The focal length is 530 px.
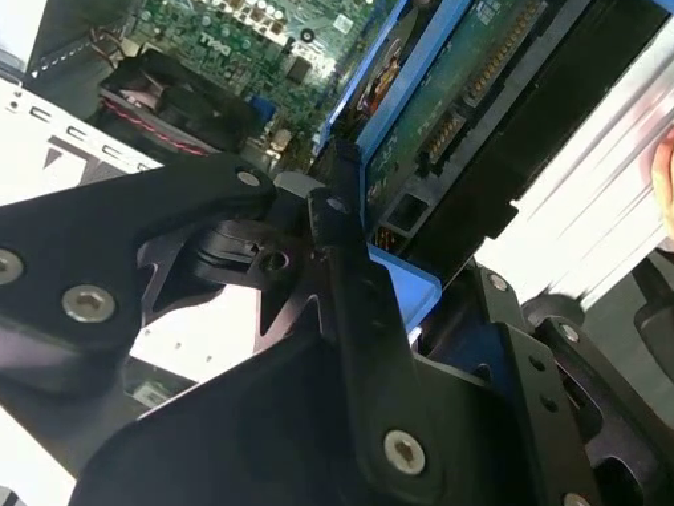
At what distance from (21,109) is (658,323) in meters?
0.69

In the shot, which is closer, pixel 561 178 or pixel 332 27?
pixel 332 27

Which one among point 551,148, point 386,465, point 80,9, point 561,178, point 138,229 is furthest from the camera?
point 561,178

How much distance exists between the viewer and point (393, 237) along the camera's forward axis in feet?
0.40

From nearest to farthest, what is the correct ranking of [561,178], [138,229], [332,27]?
[138,229], [332,27], [561,178]

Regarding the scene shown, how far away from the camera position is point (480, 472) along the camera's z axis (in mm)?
75

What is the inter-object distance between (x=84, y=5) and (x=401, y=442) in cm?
36.5

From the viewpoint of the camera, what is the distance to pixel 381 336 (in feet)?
0.26

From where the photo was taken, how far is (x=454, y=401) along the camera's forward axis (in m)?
0.09

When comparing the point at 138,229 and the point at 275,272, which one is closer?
the point at 138,229

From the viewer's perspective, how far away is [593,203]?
1.679ft

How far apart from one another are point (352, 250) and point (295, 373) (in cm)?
2.9

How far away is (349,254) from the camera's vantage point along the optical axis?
0.314 feet

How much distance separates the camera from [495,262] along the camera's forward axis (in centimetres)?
55.7

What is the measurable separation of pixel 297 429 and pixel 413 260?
63 mm

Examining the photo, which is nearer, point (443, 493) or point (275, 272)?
point (443, 493)

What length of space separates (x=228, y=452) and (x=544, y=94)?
8.4 cm

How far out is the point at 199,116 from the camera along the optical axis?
0.35 meters

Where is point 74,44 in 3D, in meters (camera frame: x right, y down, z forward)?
(-0.176, -0.140, 0.350)

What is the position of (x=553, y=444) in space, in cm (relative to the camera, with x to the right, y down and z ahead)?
(3.2, 2.8, 7.8)

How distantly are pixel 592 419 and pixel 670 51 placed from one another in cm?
44.5

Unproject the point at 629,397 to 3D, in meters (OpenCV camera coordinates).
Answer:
(0.058, 0.029, 0.103)

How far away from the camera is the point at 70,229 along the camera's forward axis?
0.08m
